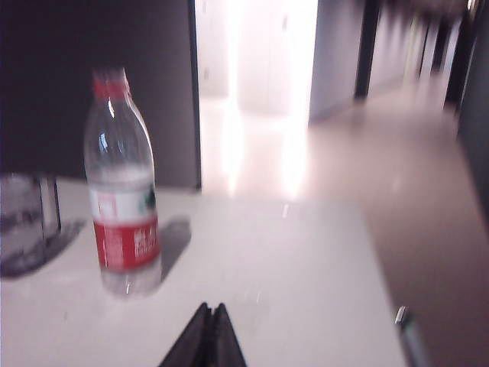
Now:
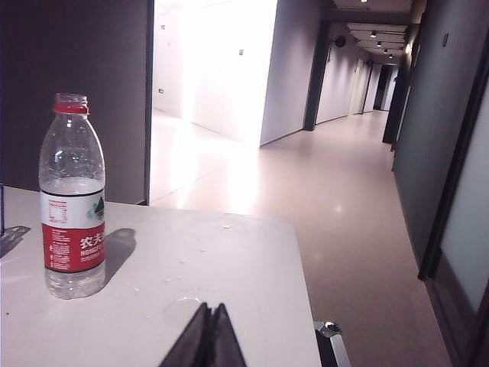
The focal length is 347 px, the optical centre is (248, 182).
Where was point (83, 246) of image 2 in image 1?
[136, 241]
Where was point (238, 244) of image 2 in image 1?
[298, 231]
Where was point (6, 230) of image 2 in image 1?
[62, 226]
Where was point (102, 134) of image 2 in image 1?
[150, 121]
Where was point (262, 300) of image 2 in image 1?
[333, 296]
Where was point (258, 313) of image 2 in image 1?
[331, 312]
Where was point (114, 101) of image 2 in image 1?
[161, 89]
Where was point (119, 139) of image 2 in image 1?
[169, 126]
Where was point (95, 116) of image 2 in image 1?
[145, 105]
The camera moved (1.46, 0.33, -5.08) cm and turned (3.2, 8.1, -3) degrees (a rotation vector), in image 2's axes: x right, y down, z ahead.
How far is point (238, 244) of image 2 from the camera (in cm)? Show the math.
Same point in image 1: (298, 231)
Lens distortion: small
Without the rotation = (298, 231) rotated by (-3.2, -8.1, 3) degrees = (246, 252)
Shift in x = 246 - 238 = 8 px, too small to triangulate
Estimated depth ≈ 59.0 cm
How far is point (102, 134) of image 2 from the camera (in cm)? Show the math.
Same point in image 1: (150, 121)
Lens distortion: small
Without the rotation = (150, 121) rotated by (-3.2, -8.1, 3) degrees = (99, 132)
Shift in x = 99 - 102 = -3 px, too small to triangulate
Estimated depth ≈ 224.3 cm
